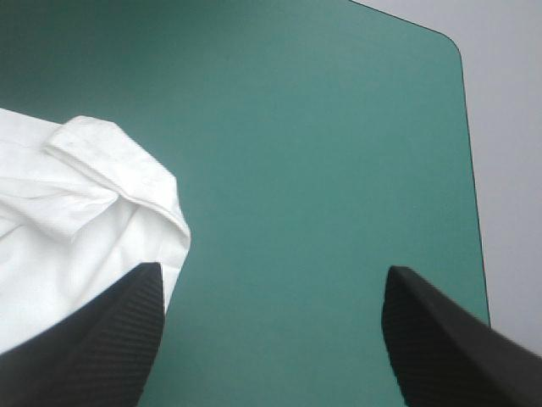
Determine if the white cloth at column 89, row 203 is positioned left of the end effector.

yes

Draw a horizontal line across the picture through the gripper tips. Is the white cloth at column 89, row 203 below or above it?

above

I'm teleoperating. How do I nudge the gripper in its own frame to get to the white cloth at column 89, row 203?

14.4 cm to the left, 5.9 cm down and 20.1 cm forward

